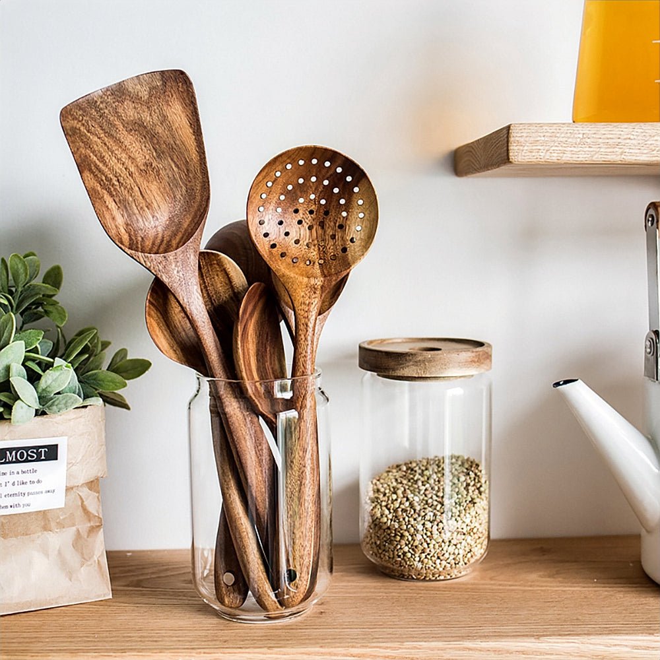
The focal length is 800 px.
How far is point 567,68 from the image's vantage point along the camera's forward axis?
2.84 feet

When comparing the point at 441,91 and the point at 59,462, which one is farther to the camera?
the point at 441,91

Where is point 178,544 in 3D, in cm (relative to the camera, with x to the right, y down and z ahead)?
(-17, 24, 90)

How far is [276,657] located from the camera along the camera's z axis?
2.15ft

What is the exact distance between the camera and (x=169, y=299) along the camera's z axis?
0.71 m

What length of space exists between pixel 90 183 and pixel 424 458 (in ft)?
1.39

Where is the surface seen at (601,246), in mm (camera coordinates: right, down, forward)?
(303, -93, 895)

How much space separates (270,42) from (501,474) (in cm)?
54

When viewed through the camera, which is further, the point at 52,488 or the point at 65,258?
the point at 65,258

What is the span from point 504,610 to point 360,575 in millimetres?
154

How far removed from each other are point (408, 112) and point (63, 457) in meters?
0.50

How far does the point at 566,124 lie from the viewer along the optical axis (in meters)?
0.68

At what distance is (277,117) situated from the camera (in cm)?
86

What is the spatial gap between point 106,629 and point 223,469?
17 centimetres

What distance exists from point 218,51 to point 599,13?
383 millimetres

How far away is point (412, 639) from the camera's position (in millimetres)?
667

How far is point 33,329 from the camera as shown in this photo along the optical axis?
0.83 m

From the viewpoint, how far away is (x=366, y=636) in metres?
0.67

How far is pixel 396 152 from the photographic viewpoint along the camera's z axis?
87 cm

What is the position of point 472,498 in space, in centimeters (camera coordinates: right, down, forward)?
(14, 17, 79)

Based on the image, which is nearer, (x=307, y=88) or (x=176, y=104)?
(x=176, y=104)
